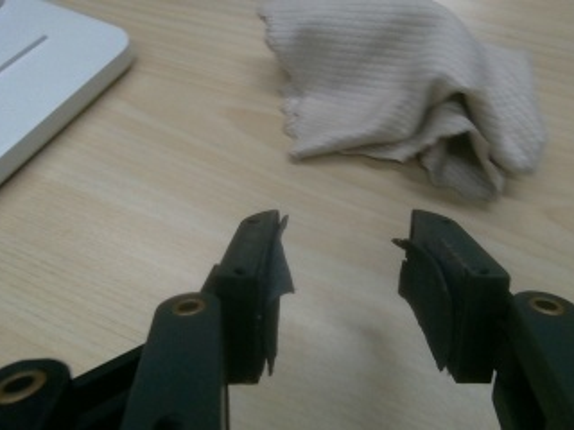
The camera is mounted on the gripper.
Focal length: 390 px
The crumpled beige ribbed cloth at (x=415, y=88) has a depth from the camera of 148 millimeters.
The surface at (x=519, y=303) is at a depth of 64 millimeters.
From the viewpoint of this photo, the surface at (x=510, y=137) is 145 millimeters away.
